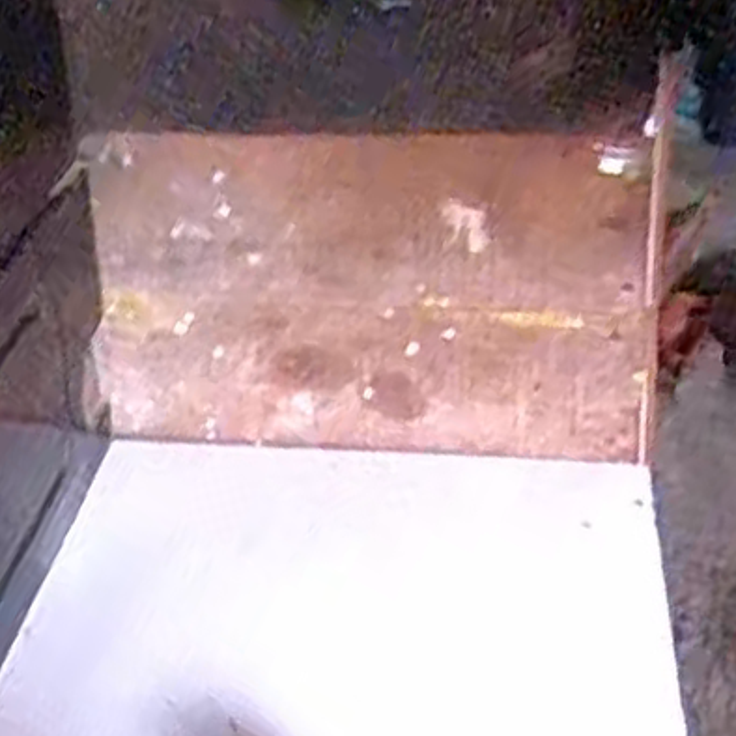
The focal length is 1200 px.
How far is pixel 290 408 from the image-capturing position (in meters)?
1.220

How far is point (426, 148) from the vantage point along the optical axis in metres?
1.018

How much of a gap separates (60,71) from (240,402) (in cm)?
37.4

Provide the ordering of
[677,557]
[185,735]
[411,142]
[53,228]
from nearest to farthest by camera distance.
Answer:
[185,735]
[411,142]
[53,228]
[677,557]

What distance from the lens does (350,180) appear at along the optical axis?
41.90 inches

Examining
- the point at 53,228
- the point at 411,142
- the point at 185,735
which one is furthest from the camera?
the point at 53,228

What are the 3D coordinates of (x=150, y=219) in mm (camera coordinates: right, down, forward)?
(-206, -141, 1116)

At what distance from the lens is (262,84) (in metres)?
1.094

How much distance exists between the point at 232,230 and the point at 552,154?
0.306 metres

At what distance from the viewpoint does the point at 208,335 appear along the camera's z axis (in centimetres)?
118.0

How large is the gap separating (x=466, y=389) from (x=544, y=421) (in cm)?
8.4

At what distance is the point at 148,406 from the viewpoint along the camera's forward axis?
1.232 metres

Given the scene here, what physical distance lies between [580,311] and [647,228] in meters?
0.105

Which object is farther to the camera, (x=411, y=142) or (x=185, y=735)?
(x=411, y=142)

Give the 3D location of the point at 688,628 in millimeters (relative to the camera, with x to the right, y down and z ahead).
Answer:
(447, 362, 1745)

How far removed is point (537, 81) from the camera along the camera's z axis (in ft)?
3.094

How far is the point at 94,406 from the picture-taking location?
1.233 m

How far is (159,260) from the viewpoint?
1136 mm

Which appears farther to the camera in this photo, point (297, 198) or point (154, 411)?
point (154, 411)

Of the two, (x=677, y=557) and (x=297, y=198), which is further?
(x=677, y=557)

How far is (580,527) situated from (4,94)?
2.200 feet

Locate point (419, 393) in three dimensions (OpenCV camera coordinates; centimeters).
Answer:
(5.0, 2.4, 118.6)

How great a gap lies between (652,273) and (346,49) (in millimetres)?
339
